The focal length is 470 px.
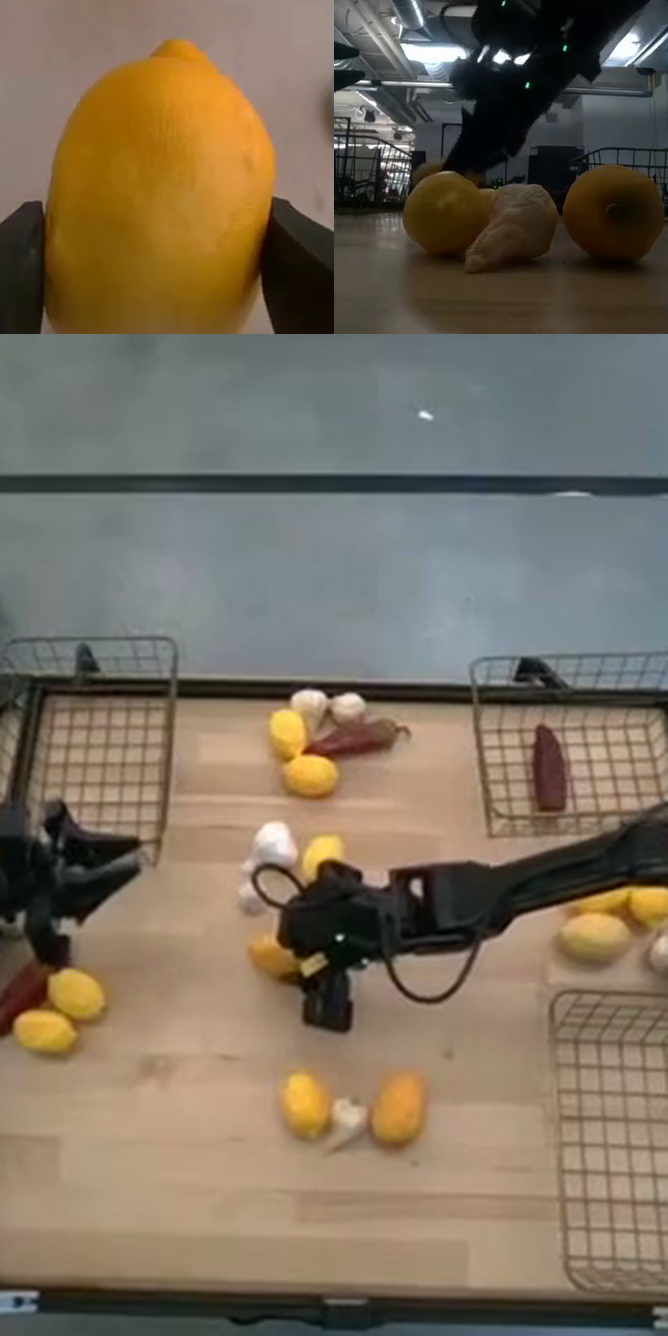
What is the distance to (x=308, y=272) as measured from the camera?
0.084 meters

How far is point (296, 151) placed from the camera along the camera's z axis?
0.174 metres

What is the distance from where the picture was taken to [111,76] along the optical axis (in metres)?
0.100

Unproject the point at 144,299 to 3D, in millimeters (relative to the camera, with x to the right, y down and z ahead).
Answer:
(-4, 24, 88)

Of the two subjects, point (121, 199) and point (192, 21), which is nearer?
point (121, 199)

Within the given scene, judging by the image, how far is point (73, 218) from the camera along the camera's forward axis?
0.091m

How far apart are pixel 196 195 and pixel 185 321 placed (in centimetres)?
2.4

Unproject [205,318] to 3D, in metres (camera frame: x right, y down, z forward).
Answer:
(0.007, 0.029, 0.092)

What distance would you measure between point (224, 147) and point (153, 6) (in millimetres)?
116

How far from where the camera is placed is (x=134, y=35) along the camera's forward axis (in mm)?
184

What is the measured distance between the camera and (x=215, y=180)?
0.294 feet

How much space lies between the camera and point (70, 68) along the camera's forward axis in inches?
6.99

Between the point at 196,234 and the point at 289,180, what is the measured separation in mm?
91

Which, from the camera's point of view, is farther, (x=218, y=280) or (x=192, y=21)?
(x=192, y=21)

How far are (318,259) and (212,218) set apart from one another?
0.019 meters

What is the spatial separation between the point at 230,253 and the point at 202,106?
0.028 m

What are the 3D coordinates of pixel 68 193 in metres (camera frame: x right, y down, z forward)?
(-0.020, 0.005, 0.092)

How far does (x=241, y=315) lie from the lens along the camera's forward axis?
3.89 inches

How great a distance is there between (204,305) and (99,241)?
2.3cm

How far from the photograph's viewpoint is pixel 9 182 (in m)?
0.161

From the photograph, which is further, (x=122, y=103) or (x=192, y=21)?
(x=192, y=21)
